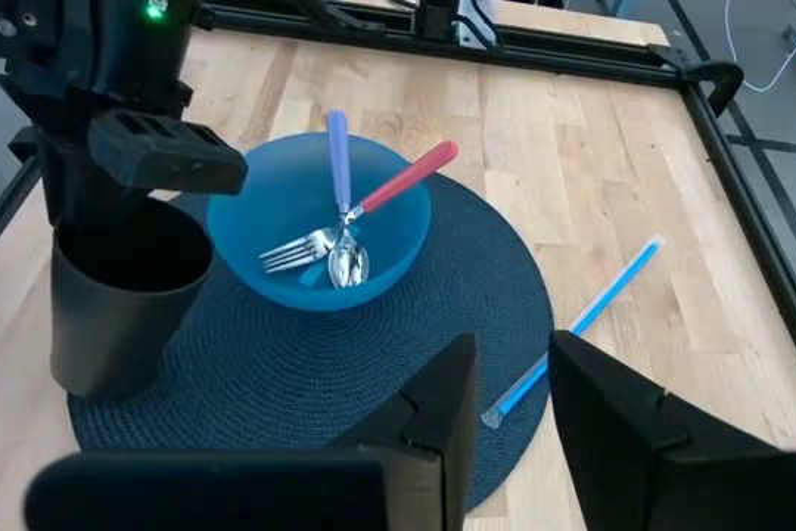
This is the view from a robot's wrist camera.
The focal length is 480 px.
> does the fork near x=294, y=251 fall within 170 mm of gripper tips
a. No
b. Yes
a.
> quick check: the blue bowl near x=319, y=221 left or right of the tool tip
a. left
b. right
a.
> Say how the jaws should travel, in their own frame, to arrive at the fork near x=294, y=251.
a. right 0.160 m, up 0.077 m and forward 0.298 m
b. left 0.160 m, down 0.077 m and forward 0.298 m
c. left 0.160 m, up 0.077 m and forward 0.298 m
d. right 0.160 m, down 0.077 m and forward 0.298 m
b.
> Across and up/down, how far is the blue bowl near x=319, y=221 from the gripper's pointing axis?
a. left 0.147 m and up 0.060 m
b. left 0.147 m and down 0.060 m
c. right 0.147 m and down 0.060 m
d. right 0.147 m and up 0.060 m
b.
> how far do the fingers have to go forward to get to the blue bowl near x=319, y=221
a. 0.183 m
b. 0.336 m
b.
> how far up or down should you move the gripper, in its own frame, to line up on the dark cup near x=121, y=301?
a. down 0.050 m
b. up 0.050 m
a.
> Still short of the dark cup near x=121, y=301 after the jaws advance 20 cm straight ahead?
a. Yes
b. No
b.
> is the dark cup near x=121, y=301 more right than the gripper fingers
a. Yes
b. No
b.
